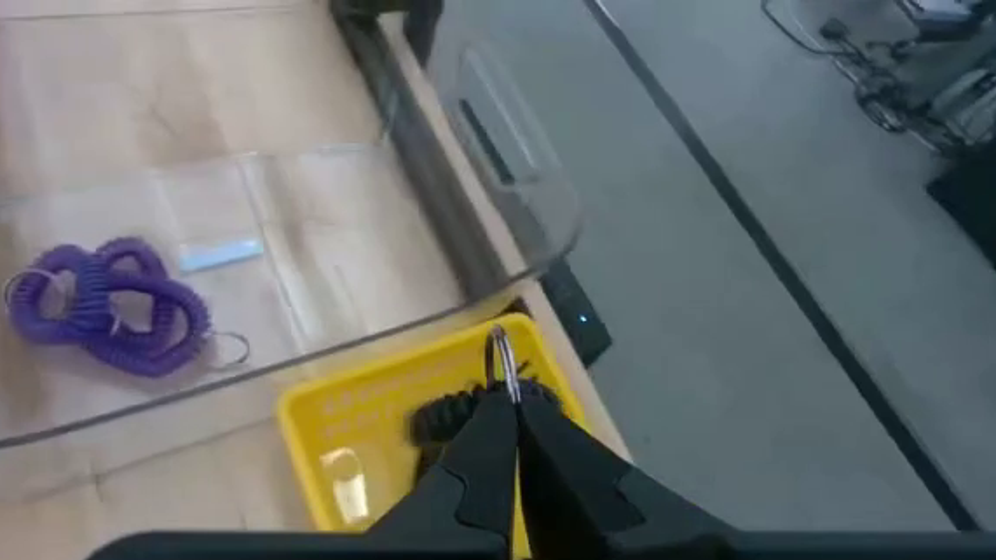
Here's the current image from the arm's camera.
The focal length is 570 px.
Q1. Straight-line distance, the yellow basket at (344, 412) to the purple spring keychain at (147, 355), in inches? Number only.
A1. 3.6

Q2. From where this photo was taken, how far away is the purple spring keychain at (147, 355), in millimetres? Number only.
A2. 241

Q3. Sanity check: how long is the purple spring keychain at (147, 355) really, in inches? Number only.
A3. 3.3

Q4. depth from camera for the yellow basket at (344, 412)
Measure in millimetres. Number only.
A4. 225

